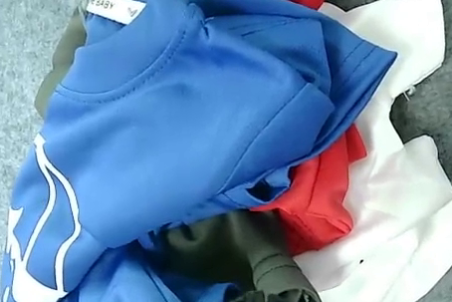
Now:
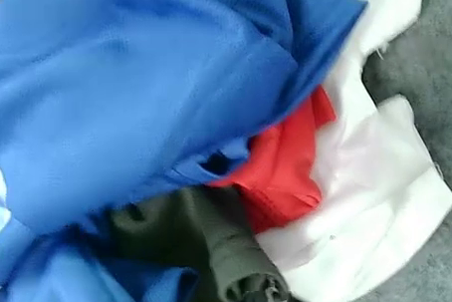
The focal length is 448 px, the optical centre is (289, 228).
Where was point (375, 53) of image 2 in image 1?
[402, 95]
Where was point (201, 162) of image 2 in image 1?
[248, 189]
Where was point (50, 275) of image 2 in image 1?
[116, 284]
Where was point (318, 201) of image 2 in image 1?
[349, 228]
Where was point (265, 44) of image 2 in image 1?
[307, 89]
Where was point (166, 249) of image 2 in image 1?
[212, 266]
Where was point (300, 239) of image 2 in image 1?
[333, 262]
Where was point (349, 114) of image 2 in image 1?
[379, 150]
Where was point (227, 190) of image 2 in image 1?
[269, 215]
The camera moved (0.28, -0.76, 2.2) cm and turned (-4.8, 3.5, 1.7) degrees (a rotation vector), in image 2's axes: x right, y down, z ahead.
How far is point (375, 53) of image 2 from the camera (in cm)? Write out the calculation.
Match in image 1: (402, 95)
Lens distortion: small
Without the rotation = (402, 95) rotated by (4.8, -3.5, -1.7) degrees = (372, 52)
Shift in x = 372 − 375 = -3 px, too small to triangulate
Depth ≈ 23.1 cm
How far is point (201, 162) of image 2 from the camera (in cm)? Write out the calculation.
Match in image 1: (248, 189)
Lens distortion: small
Without the rotation = (248, 189) rotated by (4.8, -3.5, -1.7) degrees = (218, 152)
Shift in x = 218 − 201 = 17 px
Pixels from centre = 218 − 289 = -71 px
Depth = (focal length × move right − pixels from centre × move ahead) / shift = (448 × 0.28 − (-71) × 2.2) / 17 = (125.44 − (-156.2)) / 17 = 281.64 / 17 = 16.6 cm
